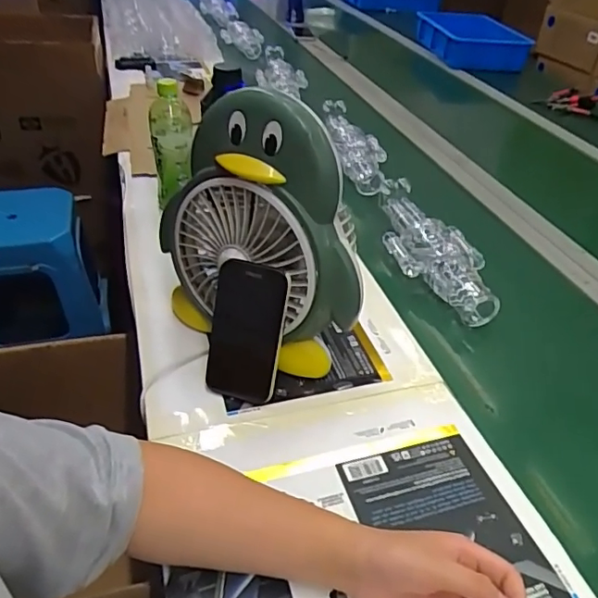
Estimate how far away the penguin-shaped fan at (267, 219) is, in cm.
59.3
